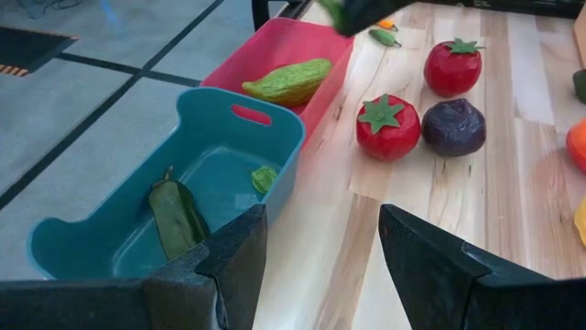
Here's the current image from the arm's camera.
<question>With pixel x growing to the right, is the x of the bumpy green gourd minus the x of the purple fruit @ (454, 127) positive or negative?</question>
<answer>negative</answer>
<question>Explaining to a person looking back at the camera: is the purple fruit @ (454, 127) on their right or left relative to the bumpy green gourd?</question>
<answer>left</answer>
